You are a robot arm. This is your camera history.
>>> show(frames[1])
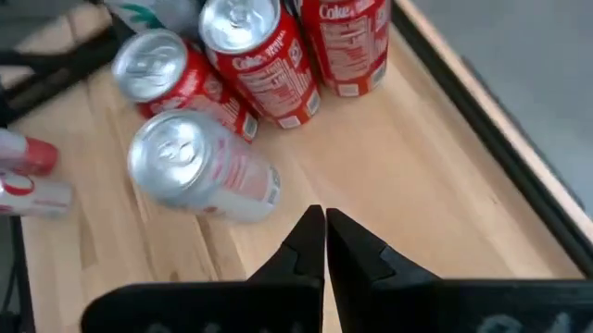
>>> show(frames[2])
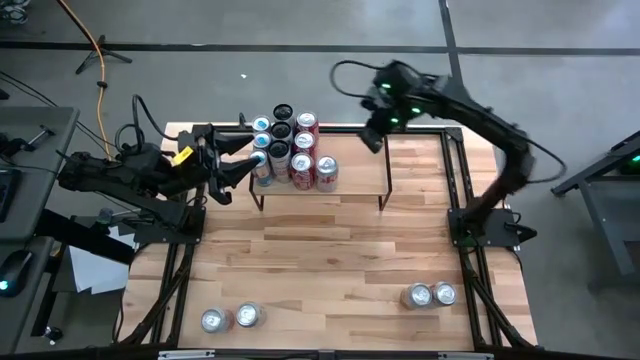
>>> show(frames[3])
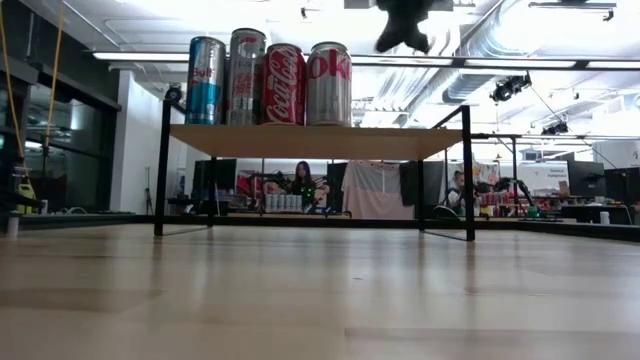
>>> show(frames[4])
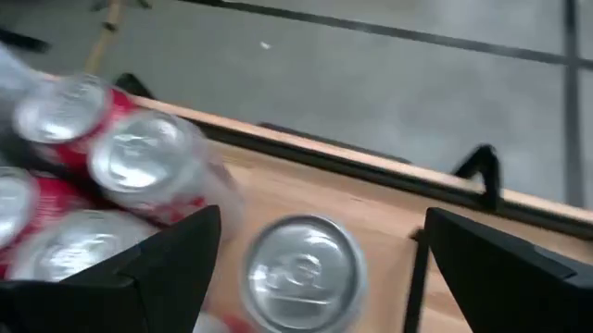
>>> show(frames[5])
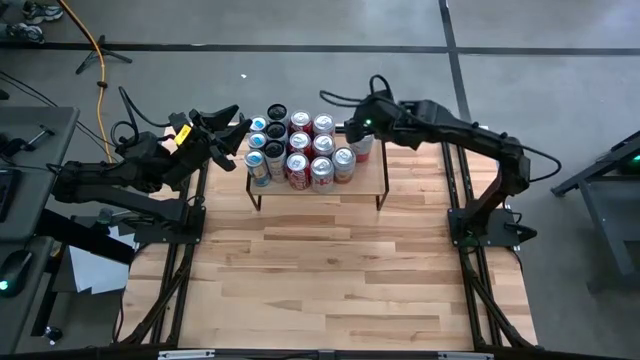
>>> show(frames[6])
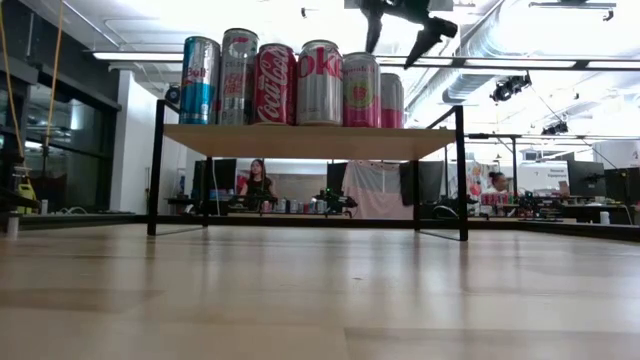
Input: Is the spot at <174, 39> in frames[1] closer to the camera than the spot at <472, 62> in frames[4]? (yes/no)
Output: Yes.
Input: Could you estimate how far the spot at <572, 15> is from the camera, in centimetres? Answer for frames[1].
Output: ~108 centimetres.
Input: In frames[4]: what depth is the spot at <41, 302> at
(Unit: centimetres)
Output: ~4 centimetres.
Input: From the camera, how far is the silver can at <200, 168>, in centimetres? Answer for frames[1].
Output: ~17 centimetres.
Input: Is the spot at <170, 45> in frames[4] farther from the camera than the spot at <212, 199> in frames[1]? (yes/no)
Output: Yes.
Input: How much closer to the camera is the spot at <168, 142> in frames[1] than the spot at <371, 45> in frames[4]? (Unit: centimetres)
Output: 150 centimetres.
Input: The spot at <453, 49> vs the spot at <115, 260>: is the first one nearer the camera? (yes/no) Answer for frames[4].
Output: No.
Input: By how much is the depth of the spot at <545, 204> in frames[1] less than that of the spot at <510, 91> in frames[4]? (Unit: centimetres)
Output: 115 centimetres.
